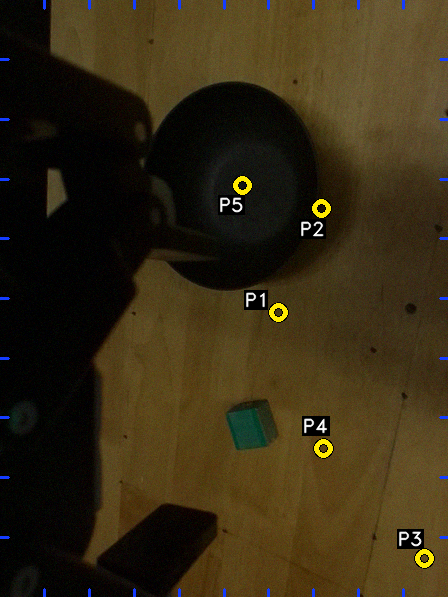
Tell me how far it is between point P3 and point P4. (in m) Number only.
0.126
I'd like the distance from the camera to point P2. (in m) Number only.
0.410
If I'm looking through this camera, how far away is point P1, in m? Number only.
0.436
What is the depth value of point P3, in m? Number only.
0.403
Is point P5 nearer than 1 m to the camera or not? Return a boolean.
true
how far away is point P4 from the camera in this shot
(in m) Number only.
0.432
